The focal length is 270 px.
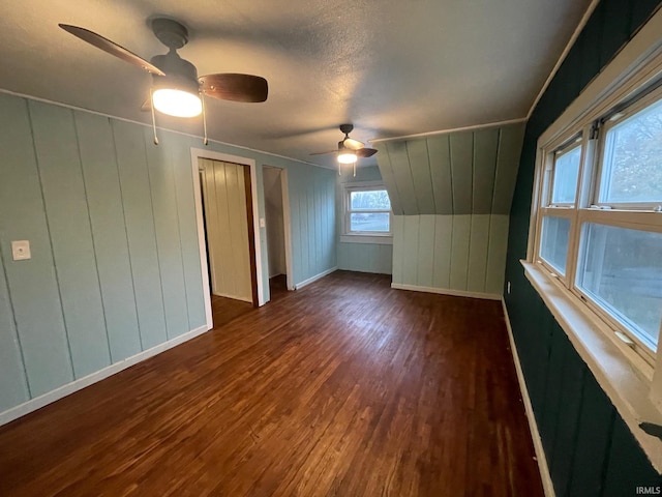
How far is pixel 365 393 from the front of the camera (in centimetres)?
202

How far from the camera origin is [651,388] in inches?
26.2

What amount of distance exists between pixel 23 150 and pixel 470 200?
4428mm

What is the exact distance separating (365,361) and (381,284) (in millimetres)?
2516

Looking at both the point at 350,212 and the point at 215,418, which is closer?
the point at 215,418

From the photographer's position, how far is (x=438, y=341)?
277 centimetres

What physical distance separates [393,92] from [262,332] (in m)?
2.66

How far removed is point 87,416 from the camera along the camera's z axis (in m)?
1.86

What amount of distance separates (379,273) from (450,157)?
290 cm

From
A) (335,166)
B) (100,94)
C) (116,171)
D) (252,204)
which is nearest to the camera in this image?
(100,94)

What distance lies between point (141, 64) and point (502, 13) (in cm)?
154

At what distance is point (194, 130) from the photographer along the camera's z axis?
2.68m

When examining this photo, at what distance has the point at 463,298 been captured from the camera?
13.2ft

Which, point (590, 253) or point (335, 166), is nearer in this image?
point (590, 253)

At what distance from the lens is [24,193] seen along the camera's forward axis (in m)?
1.81

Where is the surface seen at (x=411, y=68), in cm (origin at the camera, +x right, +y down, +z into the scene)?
(47, -106, 157)

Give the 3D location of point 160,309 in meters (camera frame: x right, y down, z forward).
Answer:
(-1.69, 0.60, 2.65)

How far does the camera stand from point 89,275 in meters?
2.15

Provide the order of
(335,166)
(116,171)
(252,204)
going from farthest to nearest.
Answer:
(335,166) → (252,204) → (116,171)

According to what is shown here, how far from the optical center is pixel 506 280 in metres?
3.59

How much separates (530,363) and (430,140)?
238 centimetres

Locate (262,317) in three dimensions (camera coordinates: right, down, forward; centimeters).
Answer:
(-89, 89, 346)
